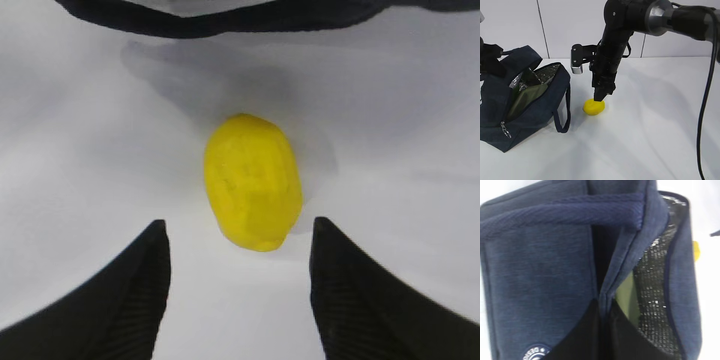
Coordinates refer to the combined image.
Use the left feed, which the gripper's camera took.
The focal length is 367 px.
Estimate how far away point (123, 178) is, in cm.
20.7
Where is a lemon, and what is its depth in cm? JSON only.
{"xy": [253, 182], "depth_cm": 16.6}
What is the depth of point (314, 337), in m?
0.227
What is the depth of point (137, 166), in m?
0.207
